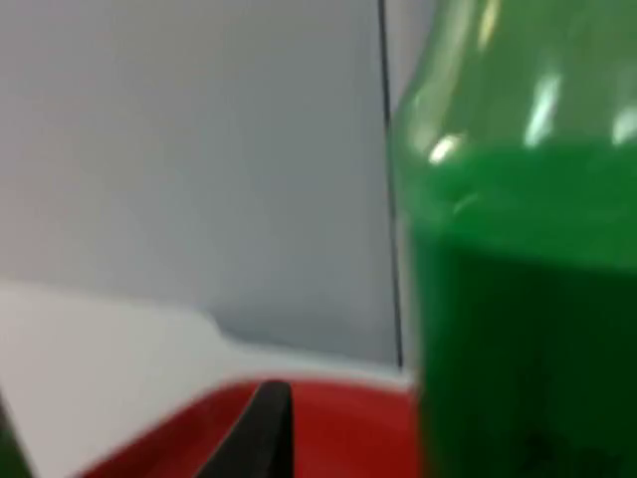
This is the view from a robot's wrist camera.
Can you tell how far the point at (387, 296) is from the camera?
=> 35.3 centimetres.
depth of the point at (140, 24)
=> 34.2 centimetres.
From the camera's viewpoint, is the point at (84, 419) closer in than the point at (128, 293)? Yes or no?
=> Yes.
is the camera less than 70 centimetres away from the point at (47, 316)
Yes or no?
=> Yes.
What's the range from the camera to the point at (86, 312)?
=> 41.4 centimetres.
